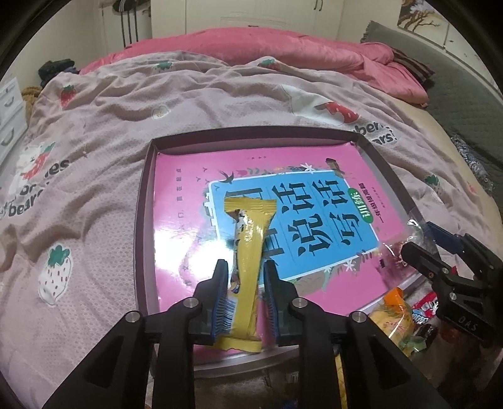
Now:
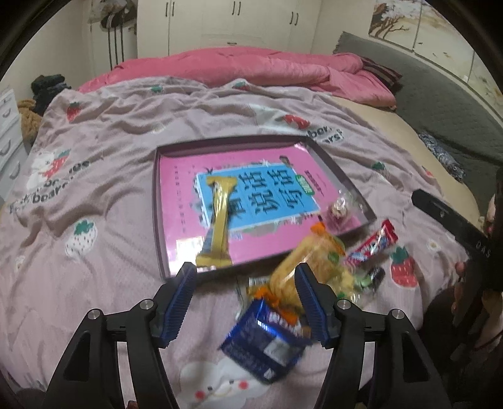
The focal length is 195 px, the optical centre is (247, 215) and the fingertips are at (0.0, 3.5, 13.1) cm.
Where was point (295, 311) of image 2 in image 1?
out of view
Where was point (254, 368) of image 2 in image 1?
out of view
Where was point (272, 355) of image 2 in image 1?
out of view
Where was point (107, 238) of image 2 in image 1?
[81, 280]
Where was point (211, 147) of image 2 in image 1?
[232, 141]
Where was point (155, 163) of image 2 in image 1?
[146, 164]
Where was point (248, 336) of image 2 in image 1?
out of view
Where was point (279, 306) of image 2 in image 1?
out of view
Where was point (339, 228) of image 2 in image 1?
[403, 278]
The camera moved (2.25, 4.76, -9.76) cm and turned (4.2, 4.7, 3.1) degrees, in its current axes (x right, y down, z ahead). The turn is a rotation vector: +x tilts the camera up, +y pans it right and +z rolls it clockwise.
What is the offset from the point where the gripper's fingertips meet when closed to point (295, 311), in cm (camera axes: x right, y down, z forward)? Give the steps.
Match in image 1: out of view, so can't triangulate
Depth by eye: about 16.2 cm
Right of the camera: about 4.4 cm
Down from the camera: about 9.0 cm
Offset = (right, down, depth) - fingertips = (4.4, 9.0, 16.2) - (0.0, 3.5, 13.1) = (4.4, 5.5, 3.1) cm
Would closing now pinch that exact spot? no
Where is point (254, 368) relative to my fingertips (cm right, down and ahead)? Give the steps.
Match in image 1: out of view, so can't triangulate
Depth by eye: about 13.8 cm
Right of the camera: about 0.7 cm
Down from the camera: about 14.0 cm
Offset = (right, down, depth) - fingertips = (0.7, 14.0, 13.8) - (0.0, 3.5, 13.1) = (0.7, 10.5, 0.7) cm
Would closing now pinch that exact spot? no
